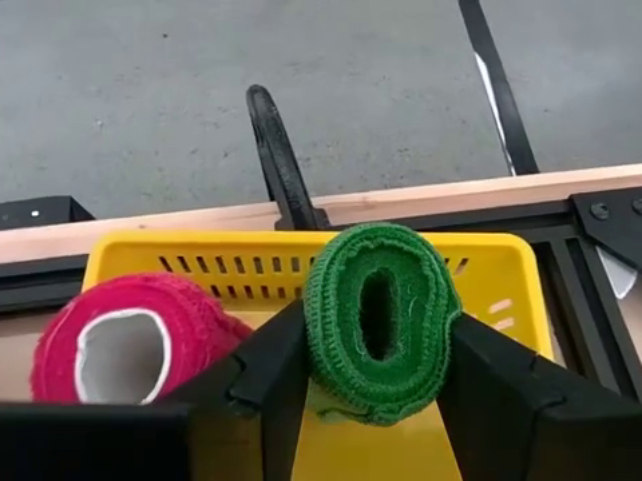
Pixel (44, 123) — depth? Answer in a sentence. It's 1251 mm away.
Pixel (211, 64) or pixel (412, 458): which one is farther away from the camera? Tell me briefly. Pixel (211, 64), I'd say.
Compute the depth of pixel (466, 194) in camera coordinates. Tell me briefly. Roughly 221 mm from the viewpoint.
